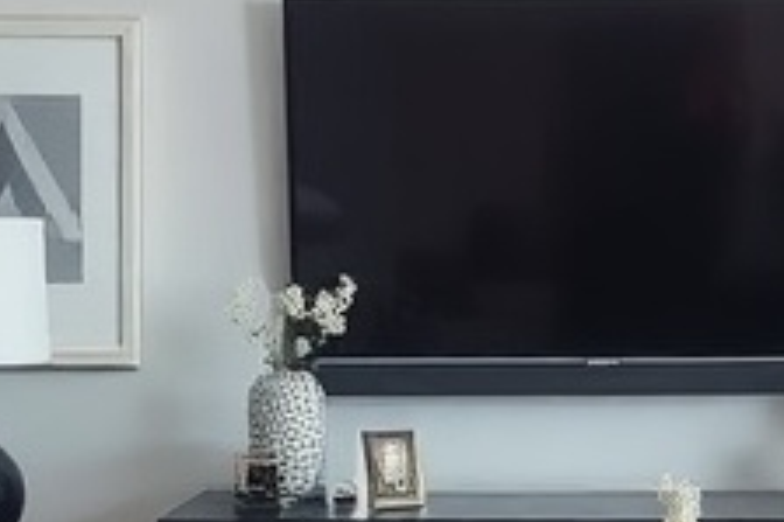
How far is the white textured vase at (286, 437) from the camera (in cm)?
456.2
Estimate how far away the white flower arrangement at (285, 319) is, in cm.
465.2
